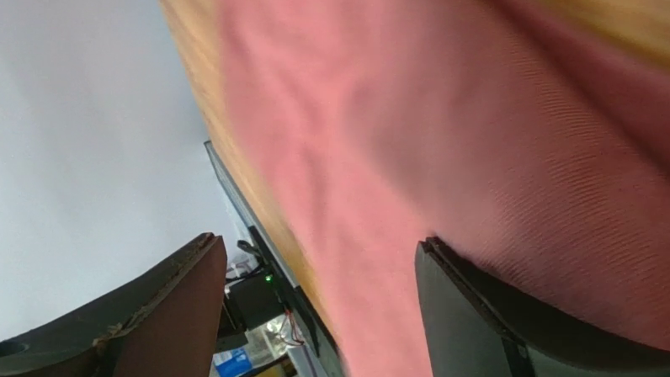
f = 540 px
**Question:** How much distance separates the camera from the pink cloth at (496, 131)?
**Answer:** ~11.1 centimeters

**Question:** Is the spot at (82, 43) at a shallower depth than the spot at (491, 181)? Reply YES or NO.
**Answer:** NO

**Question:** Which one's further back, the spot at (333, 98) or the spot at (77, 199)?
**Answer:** the spot at (77, 199)

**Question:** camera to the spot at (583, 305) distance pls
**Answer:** ~10.0 centimeters

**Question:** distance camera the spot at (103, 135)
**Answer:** ~80.8 centimeters

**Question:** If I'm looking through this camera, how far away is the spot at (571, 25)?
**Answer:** ~10.2 centimeters

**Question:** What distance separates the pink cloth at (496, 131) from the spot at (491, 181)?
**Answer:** ~1.0 centimeters

